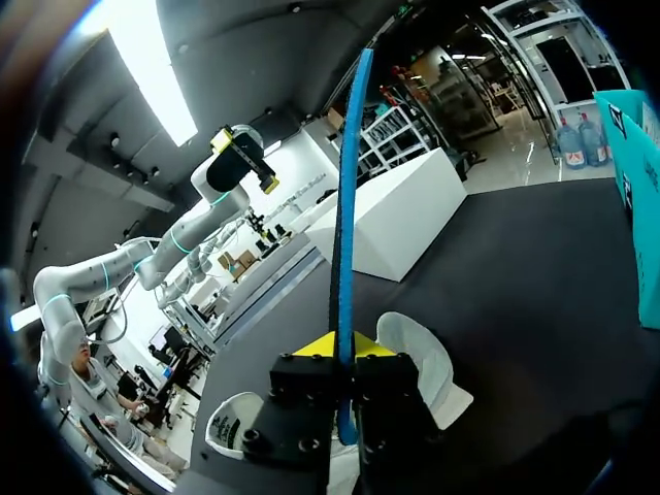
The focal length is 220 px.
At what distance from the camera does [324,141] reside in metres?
4.66

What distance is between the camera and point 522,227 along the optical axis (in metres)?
0.26

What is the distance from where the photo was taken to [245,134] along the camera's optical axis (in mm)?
308

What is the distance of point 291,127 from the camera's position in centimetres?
439.3

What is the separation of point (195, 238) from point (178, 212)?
469.5 cm

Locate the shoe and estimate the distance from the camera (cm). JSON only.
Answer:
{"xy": [418, 356], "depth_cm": 14.5}

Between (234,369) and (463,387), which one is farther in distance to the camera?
(234,369)

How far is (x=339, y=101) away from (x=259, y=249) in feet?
11.85

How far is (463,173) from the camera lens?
2.63m

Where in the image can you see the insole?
(345, 236)

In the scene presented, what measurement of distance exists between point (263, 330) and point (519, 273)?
2.285 ft

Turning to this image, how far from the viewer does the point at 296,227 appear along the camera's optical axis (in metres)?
2.45

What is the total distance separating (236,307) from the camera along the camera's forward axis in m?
1.29

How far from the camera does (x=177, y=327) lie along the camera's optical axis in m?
1.48

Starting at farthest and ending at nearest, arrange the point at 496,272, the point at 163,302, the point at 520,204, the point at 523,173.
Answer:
the point at 523,173
the point at 163,302
the point at 520,204
the point at 496,272

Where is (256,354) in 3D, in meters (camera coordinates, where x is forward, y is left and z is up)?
(0.529, 0.252, -0.284)

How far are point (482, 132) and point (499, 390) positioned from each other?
577.6cm

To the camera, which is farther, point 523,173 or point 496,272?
point 523,173

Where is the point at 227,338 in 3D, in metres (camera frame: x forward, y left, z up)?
(1.008, 0.656, -0.471)
